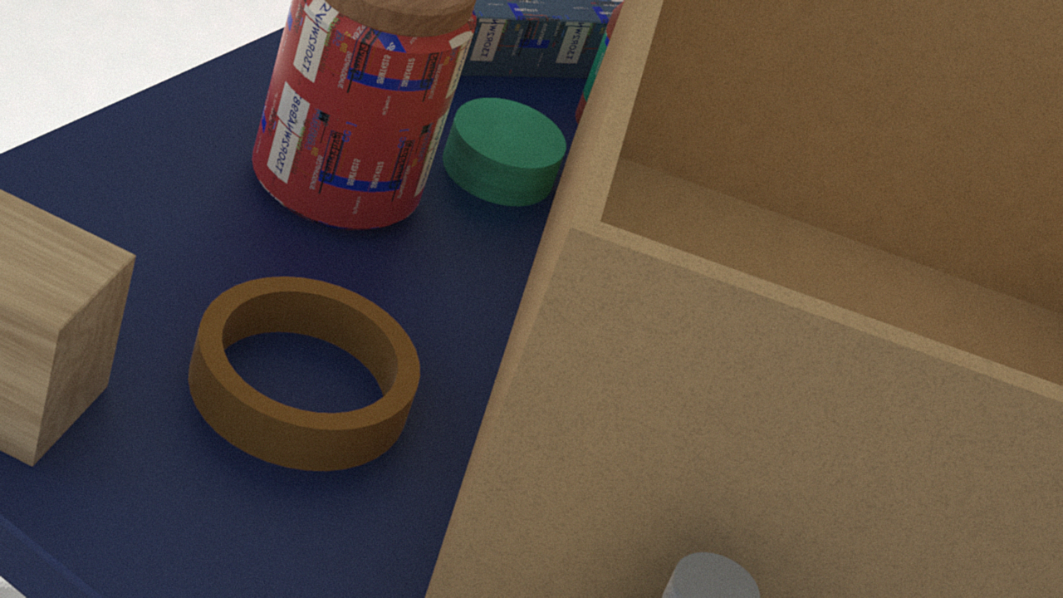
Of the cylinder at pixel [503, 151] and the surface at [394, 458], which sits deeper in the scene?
Looks like the cylinder at pixel [503, 151].
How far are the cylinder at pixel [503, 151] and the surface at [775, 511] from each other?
About 37.0 cm apart.
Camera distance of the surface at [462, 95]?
110.4 cm or so.
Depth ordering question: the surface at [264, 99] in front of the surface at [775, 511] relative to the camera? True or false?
False.
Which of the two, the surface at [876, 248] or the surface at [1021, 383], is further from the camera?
Looks like the surface at [876, 248].
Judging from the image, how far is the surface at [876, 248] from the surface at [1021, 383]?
Close to 44.6 cm.
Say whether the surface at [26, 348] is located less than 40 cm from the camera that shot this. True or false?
False.
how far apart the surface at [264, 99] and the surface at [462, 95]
Best guess: 11.4 cm.
